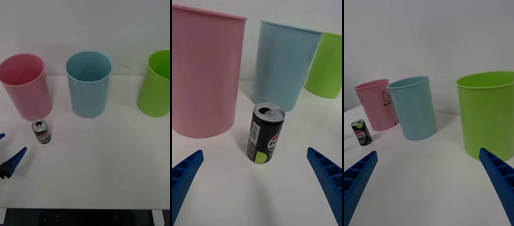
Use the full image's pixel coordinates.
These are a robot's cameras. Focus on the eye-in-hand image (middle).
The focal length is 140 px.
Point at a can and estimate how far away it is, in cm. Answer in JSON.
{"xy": [264, 133], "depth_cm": 21.5}
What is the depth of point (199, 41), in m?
0.188
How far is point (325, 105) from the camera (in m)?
0.511
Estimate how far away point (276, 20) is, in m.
0.519
